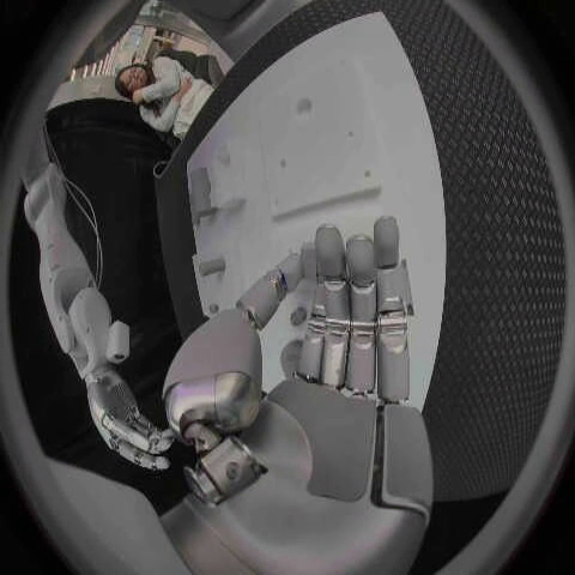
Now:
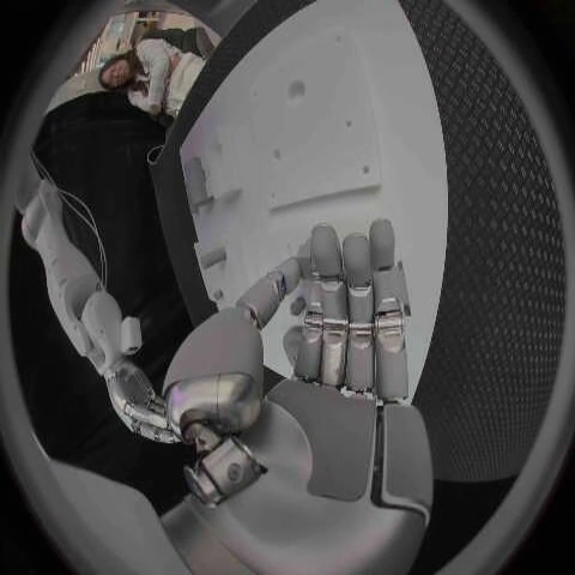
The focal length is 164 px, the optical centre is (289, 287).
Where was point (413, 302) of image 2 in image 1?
[418, 302]
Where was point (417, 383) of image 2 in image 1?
[426, 394]
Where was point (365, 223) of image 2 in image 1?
[368, 224]
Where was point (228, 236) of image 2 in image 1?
[228, 246]
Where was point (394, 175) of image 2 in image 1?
[393, 178]
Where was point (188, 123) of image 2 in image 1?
[198, 137]
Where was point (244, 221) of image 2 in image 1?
[246, 230]
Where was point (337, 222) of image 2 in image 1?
[340, 224]
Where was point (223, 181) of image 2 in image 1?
[228, 189]
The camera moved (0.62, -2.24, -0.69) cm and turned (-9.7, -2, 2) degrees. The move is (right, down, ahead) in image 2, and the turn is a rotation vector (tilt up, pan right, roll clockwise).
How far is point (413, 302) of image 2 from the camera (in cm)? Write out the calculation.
In image 1: (418, 302)
Lens distortion: too large to triangulate
Estimated depth ≈ 11.5 cm
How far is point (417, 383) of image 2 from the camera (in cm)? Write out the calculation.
In image 1: (426, 394)
Lens distortion: too large to triangulate
Estimated depth ≈ 13.4 cm
